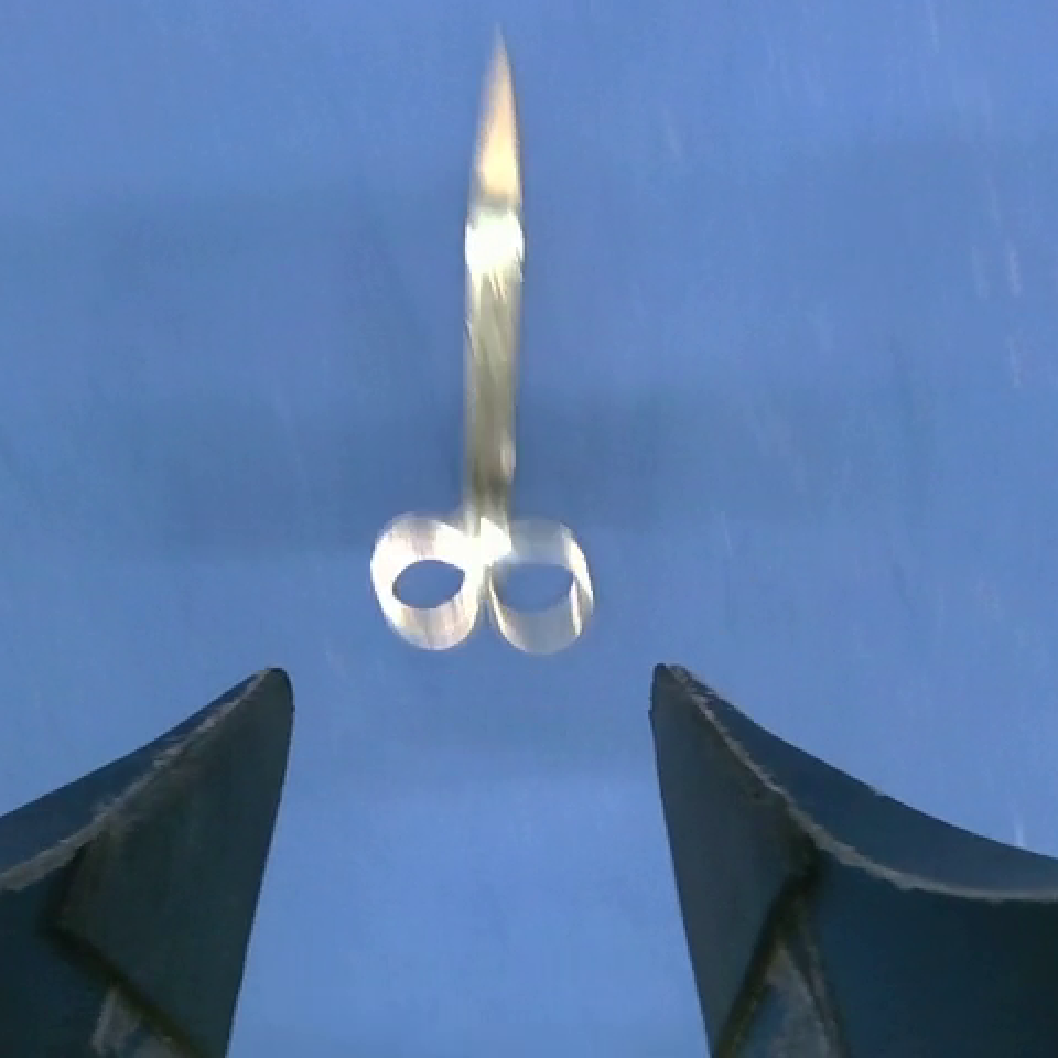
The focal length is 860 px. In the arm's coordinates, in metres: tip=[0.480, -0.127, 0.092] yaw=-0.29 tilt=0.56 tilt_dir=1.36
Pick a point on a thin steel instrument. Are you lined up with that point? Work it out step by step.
Thin steel instrument: pixel (479, 538)
Where the gripper would land: (498, 559)
Error right in the picture ≈ -0.005 m
Error up in the picture ≈ 0.006 m
Picture right, in the arm's axes = (cos(yaw), sin(yaw)) = (cos(-0.29), sin(-0.29)) = (0.958, -0.286)
Picture up, in the arm's axes = (-sin(yaw), cos(yaw)) = (0.286, 0.958)
Move = error right × picture right + error up × picture up = -0.005 × (0.958, -0.286) + 0.006 × (0.286, 0.958) = (-0.003, 0.007) m
Goal = tip + move = (0.480, -0.127) + (-0.003, 0.007) = (0.477, -0.120) m
Length of the move = √((-0.003)² + 0.007²) = 0.008 m
Lined up (within 0.02 m)? 0.008 < 0.02, so yes
